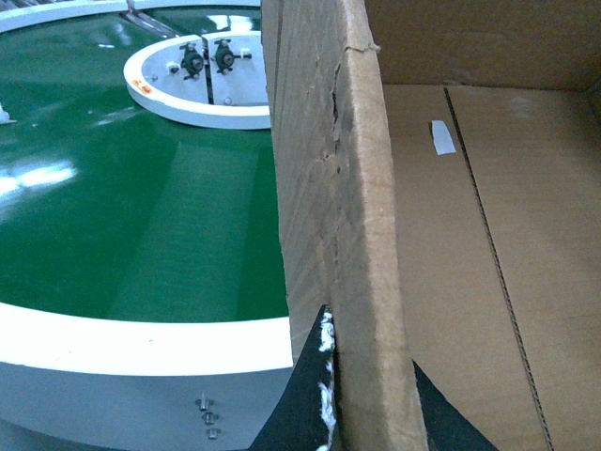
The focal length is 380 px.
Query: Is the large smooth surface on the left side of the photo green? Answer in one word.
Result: Yes
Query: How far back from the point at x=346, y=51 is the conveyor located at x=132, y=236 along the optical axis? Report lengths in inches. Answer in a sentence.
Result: Compared with the point at x=346, y=51, the conveyor located at x=132, y=236 is farther from the lens by 18.6 in.
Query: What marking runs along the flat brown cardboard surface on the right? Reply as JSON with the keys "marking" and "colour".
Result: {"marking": "a thin straight line", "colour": "dark"}
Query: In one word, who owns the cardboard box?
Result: Unknown
